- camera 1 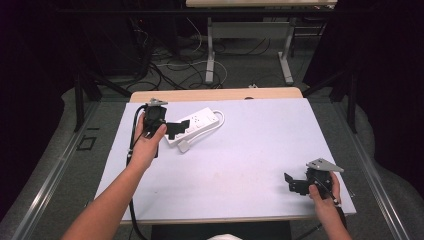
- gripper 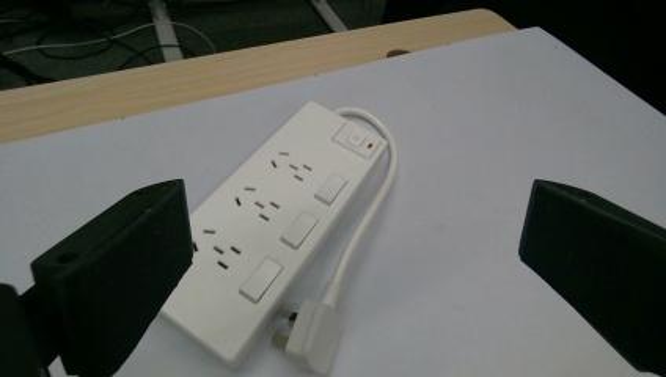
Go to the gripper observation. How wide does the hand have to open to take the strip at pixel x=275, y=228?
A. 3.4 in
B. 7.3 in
A
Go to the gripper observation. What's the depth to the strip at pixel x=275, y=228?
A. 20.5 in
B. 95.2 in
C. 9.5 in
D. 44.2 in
C
